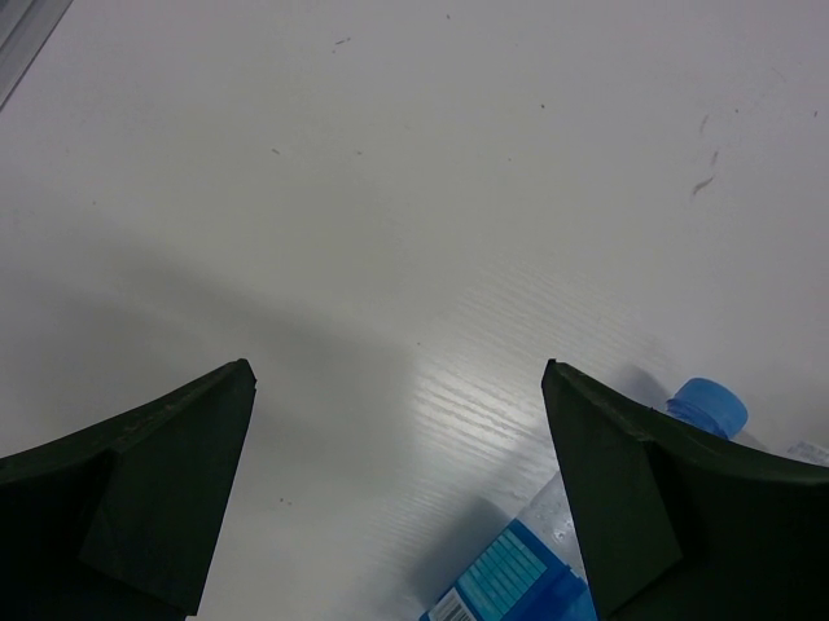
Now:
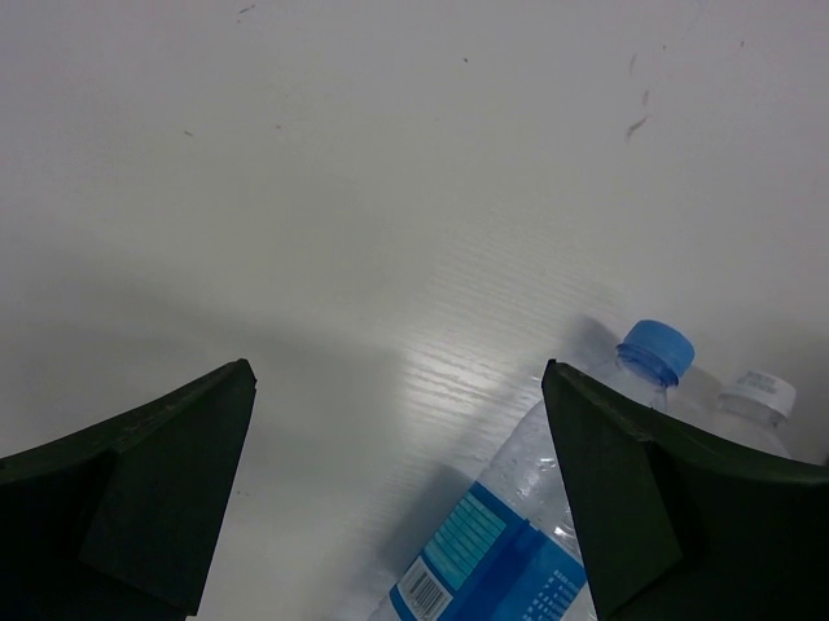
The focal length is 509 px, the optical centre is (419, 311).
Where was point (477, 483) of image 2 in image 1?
[517, 521]
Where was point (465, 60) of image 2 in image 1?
[542, 106]
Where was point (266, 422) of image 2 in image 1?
[315, 434]
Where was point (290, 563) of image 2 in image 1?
[322, 577]
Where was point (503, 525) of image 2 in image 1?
[543, 568]
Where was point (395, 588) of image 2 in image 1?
[426, 615]
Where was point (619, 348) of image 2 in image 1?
[669, 403]
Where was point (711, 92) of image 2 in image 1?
[780, 159]
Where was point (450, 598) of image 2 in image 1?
out of view
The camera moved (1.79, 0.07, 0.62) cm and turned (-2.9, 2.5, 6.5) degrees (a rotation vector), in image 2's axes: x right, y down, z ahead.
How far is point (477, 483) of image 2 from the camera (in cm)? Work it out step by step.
Same point in image 1: (517, 521)
Lens distortion: small
With the camera's turn undone = (517, 521) rotated by (2.9, -2.5, -6.5) degrees = (514, 479)
Disparity in x = 514 - 477 = 37 px
Pixels from centre = 514 - 419 = 95 px
Depth = (focal length * move right - pixels from centre * move ahead) / disparity = (509 * 1.79 - 95 * 0.62) / 37 = (911.11 - 58.9) / 37 = 852.21 / 37 = 23.0 cm
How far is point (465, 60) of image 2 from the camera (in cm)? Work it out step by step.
Same point in image 1: (542, 106)
Lens distortion: small
With the camera's turn undone = (542, 106) rotated by (2.9, -2.5, -6.5) degrees = (496, 66)
Disparity in x = 496 - 465 = 31 px
Pixels from centre = 496 - 419 = 77 px
Depth = (focal length * move right - pixels from centre * move ahead) / disparity = (509 * 1.79 - 77 * 0.62) / 31 = (911.11 - 47.74) / 31 = 863.37 / 31 = 27.9 cm
